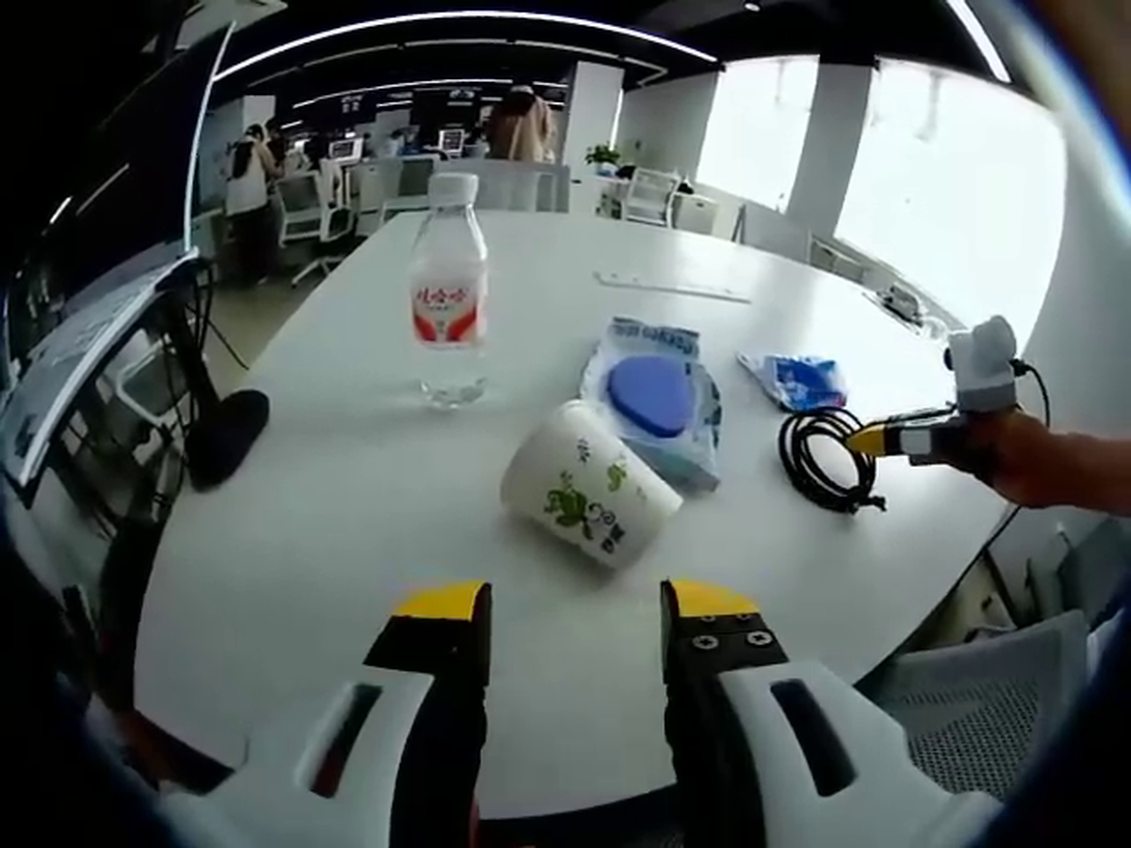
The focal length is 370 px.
Can you tell whether the paper cup is broader than 4.9 centimeters? (Y/N)

Y.

Work out how far the round blue-lidded pack is from the camera's viewpoint. Reply in plain English.

It's about 32 centimeters away.

What's the camera depth reading for the paper cup? Reply in plain English.

Approximately 18 centimeters.

Can you estimate how far the paper cup at [571, 477] is from the round blue-lidded pack at [649, 387]? Reply in plain English.

I get 16 centimeters.

